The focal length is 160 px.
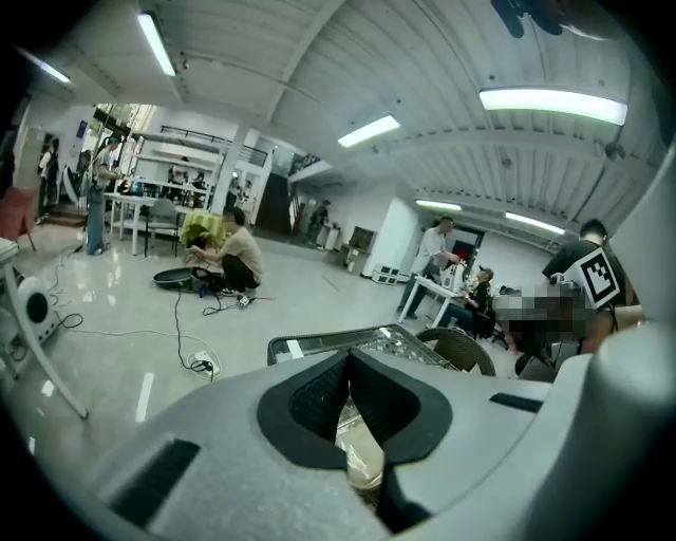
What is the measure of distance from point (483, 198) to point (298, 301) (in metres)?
4.161

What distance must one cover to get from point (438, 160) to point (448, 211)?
2.224 m

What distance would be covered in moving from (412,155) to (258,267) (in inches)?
125.04

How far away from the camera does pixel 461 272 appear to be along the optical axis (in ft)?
5.968

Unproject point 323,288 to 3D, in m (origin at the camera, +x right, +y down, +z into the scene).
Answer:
(-0.310, 0.315, 2.599)

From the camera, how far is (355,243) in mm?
4418

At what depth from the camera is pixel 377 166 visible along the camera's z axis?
3353 mm

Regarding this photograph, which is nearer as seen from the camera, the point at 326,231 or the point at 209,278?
the point at 209,278

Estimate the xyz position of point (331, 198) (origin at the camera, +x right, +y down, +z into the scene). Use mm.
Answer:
(-417, -2603, 5489)

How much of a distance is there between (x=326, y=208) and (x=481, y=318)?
4.832 metres

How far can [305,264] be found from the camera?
3.572 metres

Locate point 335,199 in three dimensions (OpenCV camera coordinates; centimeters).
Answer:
(-25.6, -249.0, 534.2)

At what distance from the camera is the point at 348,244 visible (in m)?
4.380

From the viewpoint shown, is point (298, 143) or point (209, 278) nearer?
point (209, 278)

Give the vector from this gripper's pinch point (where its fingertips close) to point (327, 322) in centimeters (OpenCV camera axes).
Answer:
(-17.0, 53.2, 160.1)

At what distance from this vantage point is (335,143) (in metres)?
2.941

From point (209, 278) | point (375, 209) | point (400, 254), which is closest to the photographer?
point (209, 278)

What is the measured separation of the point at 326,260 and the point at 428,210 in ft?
11.638

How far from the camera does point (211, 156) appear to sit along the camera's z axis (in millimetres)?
2589

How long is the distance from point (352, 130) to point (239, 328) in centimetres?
330.2

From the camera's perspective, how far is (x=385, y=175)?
3758 millimetres

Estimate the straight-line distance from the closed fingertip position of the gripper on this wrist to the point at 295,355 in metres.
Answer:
0.365

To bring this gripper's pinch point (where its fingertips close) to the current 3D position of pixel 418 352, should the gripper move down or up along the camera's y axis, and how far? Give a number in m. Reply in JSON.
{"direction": "down", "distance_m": 0.286}

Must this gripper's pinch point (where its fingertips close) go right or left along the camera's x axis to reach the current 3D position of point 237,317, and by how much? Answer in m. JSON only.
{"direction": "left", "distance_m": 0.941}

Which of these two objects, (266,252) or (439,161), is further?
(266,252)

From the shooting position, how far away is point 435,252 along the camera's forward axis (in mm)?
2136

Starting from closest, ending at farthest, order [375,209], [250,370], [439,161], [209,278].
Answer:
[250,370]
[209,278]
[439,161]
[375,209]
